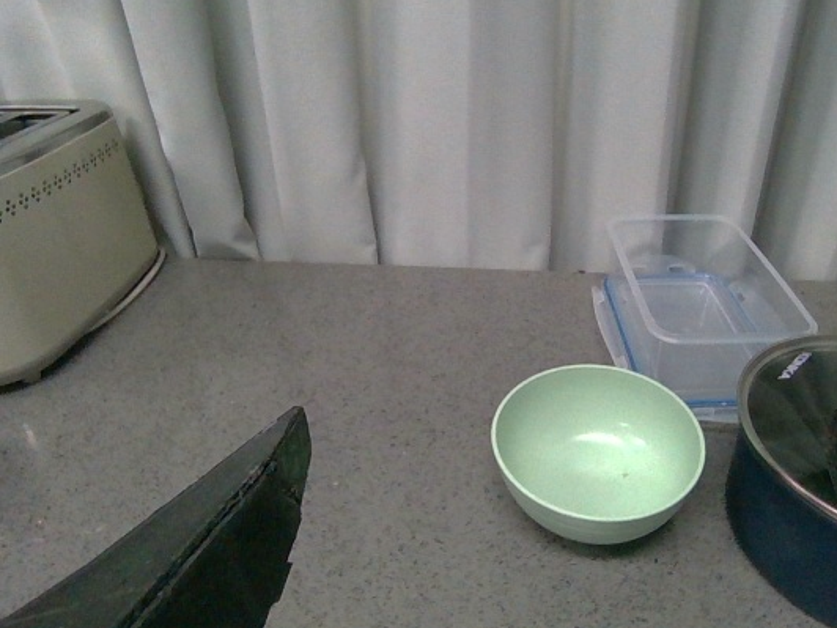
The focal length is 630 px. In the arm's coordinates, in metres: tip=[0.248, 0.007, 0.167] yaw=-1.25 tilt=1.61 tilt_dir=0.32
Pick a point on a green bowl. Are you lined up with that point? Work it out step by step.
Green bowl: pixel (600, 447)
Where the gripper would land, going straight down: below the image
Offset right in the image ≈ 0.054 m
Offset up in the image ≈ 0.259 m
Image right, in the arm's axes = (cos(yaw), sin(yaw)) = (cos(-1.25), sin(-1.25)) = (0.315, -0.949)
Image up, in the arm's axes = (-sin(yaw), cos(yaw)) = (0.949, 0.315)
Move = offset right * image right + offset up * image up = 0.054 * (0.315, -0.949) + 0.259 * (0.949, 0.315) = (0.263, 0.030) m
New position = tip + move = (0.248, 0.007) + (0.263, 0.030) = (0.511, 0.037) m
Distance to move = sqrt(0.263^2 + 0.030^2) = 0.265 m
Lined up (within 0.02 m)? 0.265 >= 0.02, so no
